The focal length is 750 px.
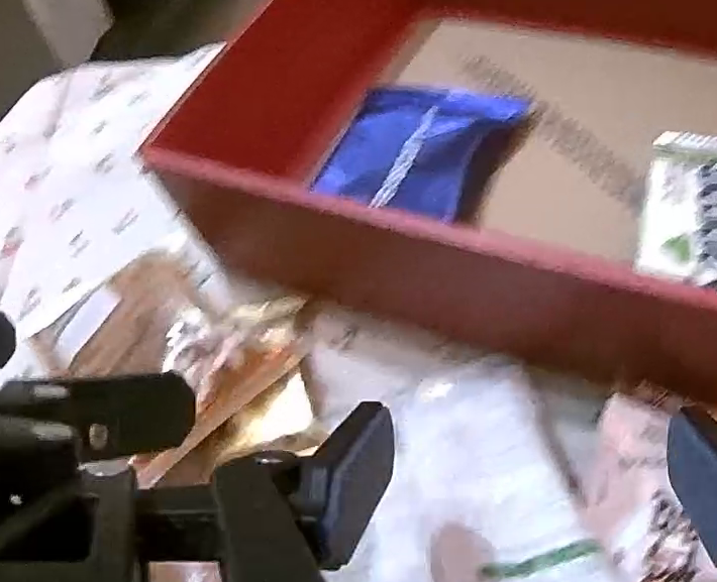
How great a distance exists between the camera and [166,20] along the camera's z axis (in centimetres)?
80.7

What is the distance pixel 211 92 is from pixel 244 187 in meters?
0.07

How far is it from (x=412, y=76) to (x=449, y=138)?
0.07 meters

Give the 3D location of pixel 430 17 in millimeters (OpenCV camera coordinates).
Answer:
(34, -143, 378)

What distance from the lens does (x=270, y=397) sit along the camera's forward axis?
0.26 metres

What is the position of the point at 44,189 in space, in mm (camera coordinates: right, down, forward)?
(-174, -52, 387)

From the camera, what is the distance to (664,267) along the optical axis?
0.24m

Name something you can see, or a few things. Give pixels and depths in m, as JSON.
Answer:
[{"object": "red box", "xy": [573, 294], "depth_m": 0.199}, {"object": "blue wafer packet", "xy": [421, 152], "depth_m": 0.305}, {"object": "pink-white packet", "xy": [643, 515], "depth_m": 0.197}, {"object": "white packet", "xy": [502, 475], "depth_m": 0.196}]

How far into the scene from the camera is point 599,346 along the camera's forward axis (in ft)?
0.71

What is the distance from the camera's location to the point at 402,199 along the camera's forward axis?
11.55 inches

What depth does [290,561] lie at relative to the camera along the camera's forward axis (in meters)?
0.07

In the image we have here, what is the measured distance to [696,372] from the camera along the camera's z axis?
20.2 centimetres

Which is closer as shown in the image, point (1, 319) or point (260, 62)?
point (1, 319)

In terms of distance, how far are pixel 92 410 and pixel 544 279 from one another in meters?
0.12

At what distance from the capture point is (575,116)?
30.9 cm

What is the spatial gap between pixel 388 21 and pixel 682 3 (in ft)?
0.48

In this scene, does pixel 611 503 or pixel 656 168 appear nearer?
pixel 611 503

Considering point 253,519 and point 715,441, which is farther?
point 715,441
